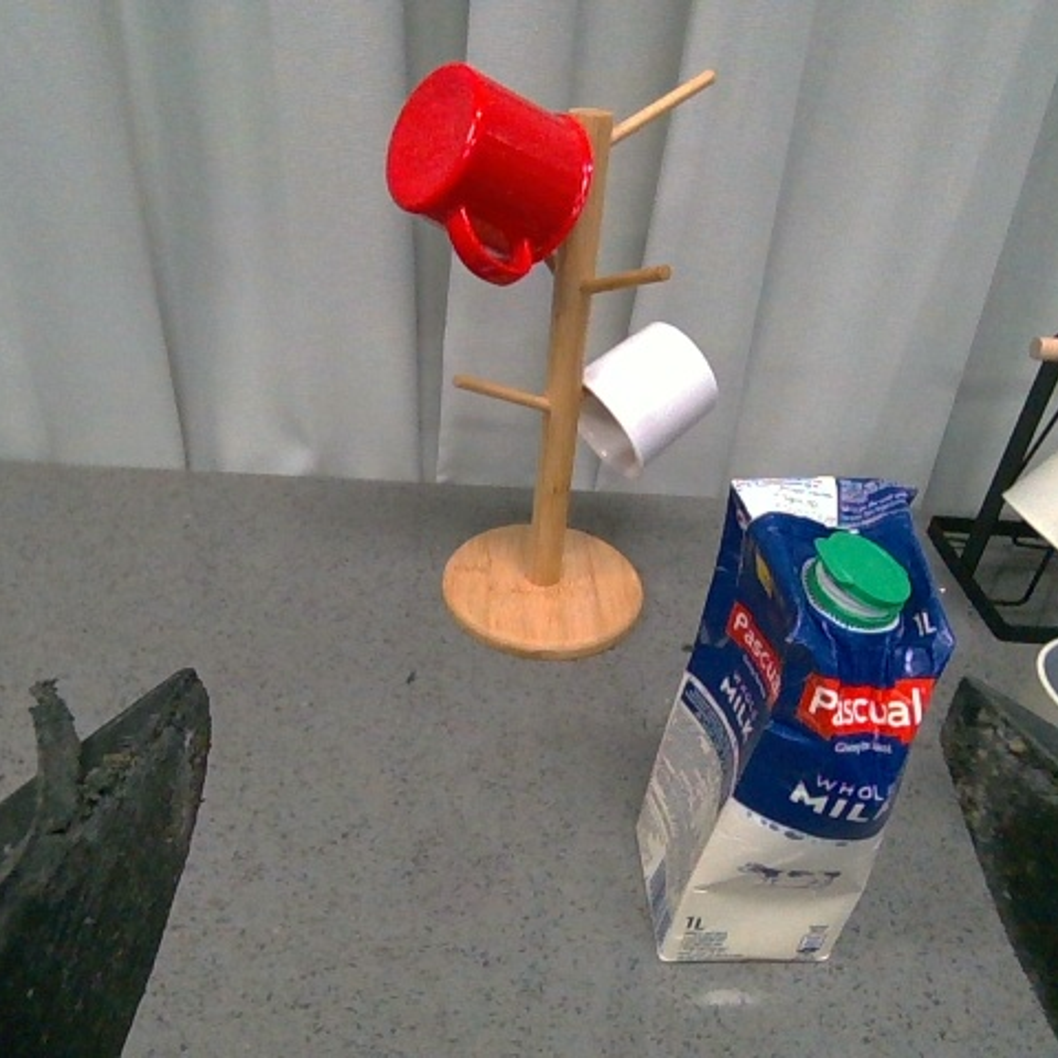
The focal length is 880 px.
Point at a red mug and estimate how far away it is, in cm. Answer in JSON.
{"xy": [486, 164], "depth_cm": 37.2}
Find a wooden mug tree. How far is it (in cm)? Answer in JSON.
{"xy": [541, 589], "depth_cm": 57.1}
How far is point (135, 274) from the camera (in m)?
0.61
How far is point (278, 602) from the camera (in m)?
0.56
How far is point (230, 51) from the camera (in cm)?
53.6
